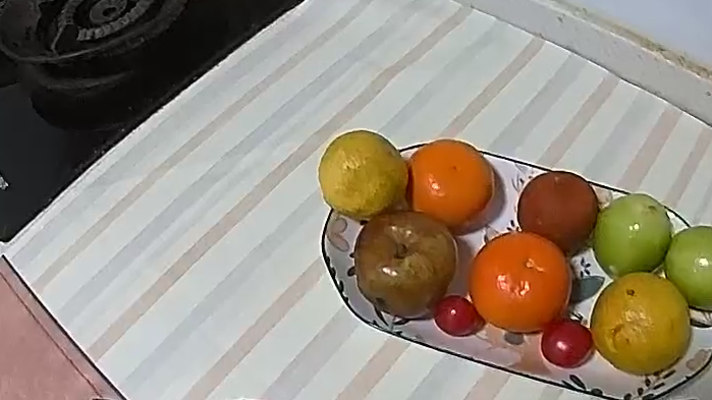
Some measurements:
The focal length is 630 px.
**Question:** Would a robot that believes the black gas stove seen at [33, 46] is further left than the brownish apple seen at [400, 252] in this view be mistaken?
**Answer:** no

**Question:** Of the brownish apple seen at [400, 252] or the black gas stove seen at [33, 46], which one would someone be wrong to call the one on the left in this photo?
**Answer:** the brownish apple

**Question:** Plotting raw top-origin pixel (x, y) centers on a standard y-up chart, which point sits nearer the chart's top, the brownish apple seen at [400, 252] or the black gas stove seen at [33, 46]?
**Answer:** the brownish apple

**Question:** With depth measured from the camera, does `depth(the brownish apple seen at [400, 252]) < depth(the black gas stove seen at [33, 46])` hold?
**Answer:** yes

**Question:** If a radar at the camera scanned the scene, which of the black gas stove seen at [33, 46] or the brownish apple seen at [400, 252] would give the shorter echo delay?
**Answer:** the brownish apple

